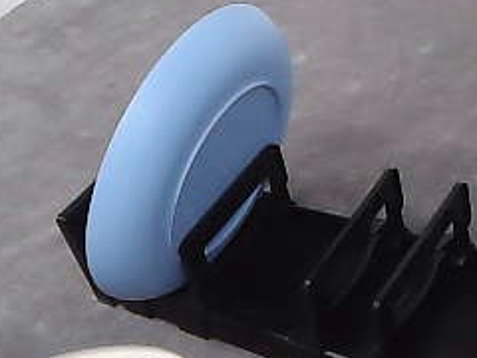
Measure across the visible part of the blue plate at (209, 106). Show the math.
True size ≈ 18.3 cm
Edges: (95, 280), (271, 24)
Size in the image = √((271 - 95)² + (280 - 24)²) = 311 px
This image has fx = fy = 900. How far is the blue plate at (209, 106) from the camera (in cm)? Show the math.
Depth = focal length × true size / size in the image = 900 × 18.3 / 311 = 53.0 cm
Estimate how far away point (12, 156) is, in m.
0.813
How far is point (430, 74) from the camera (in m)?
0.742
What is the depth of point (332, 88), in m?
0.764
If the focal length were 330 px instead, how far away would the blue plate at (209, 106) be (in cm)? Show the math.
Depth = focal length × true size / size in the image = 330 × 18.3 / 311 = 19.4 cm
